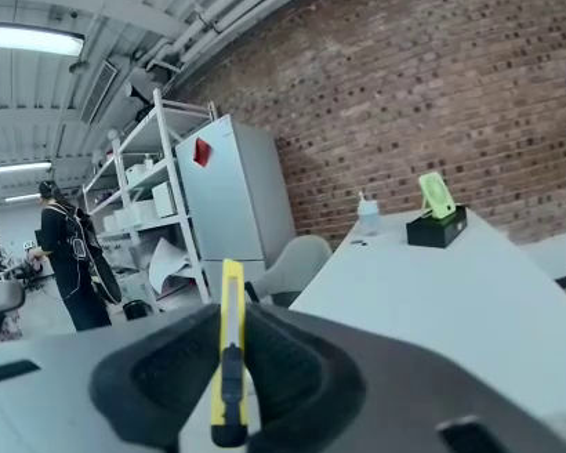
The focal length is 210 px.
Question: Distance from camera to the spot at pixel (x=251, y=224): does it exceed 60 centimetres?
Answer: yes

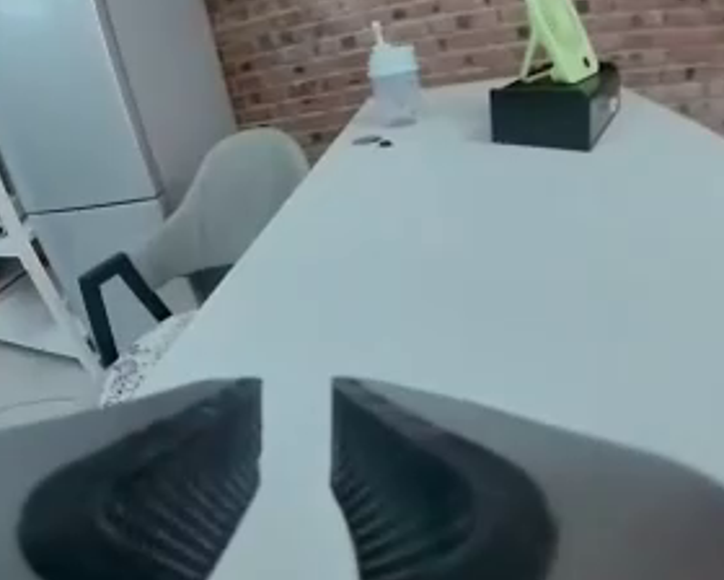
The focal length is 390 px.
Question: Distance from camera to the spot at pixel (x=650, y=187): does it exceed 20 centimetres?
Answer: yes

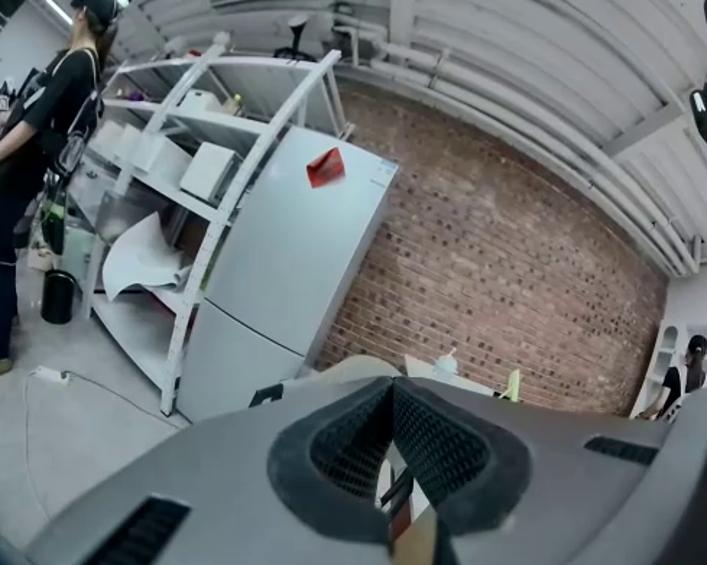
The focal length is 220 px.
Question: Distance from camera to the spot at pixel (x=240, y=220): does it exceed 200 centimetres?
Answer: no

